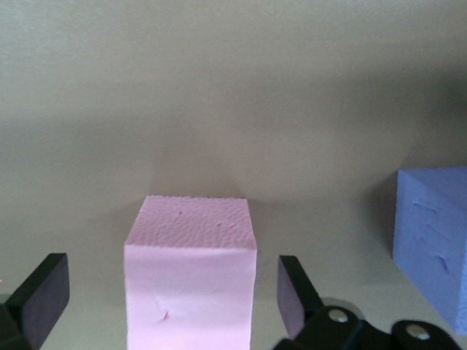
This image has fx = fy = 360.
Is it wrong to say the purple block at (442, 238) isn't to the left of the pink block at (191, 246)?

No.

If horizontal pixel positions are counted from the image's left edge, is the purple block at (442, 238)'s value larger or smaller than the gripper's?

Larger.

